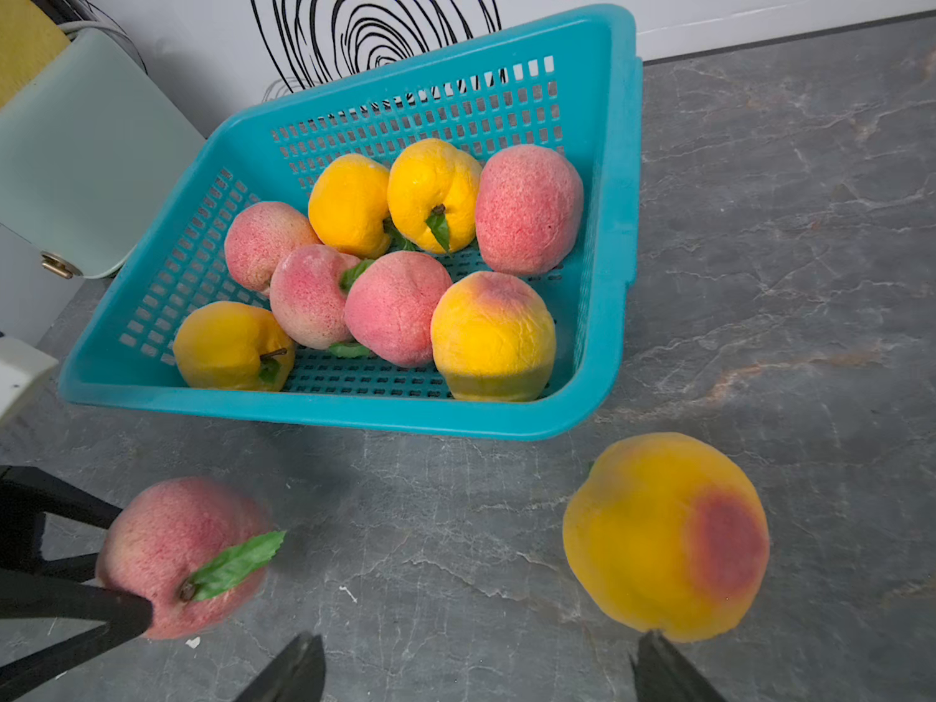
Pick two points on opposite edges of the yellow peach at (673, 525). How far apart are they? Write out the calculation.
Physical span ≈ 7.3 cm
Edge pixels: (624, 624), (713, 448)
Span in the image = √((713 - 624)² + (624 - 448)²) = 197 px
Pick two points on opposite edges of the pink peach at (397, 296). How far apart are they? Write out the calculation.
Physical span ≈ 6.8 cm
Edge pixels: (381, 357), (409, 251)
Span in the image = √((409 - 381)² + (357 - 251)²) = 110 px
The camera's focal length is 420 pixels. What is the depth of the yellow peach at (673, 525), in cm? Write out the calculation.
Depth = focal length × physical span / span in the image = 420 × 7.3 / 197 = 15.6 cm
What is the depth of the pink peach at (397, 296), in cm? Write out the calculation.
Depth = focal length × physical span / span in the image = 420 × 6.8 / 110 = 26.0 cm
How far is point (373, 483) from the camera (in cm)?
28.3
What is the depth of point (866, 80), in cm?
29.5
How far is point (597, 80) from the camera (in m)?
0.27
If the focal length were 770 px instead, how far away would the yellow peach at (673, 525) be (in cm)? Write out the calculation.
Depth = focal length × physical span / span in the image = 770 × 7.3 / 197 = 28.5 cm
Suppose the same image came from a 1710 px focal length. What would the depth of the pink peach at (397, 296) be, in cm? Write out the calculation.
Depth = focal length × physical span / span in the image = 1710 × 6.8 / 110 = 105.7 cm
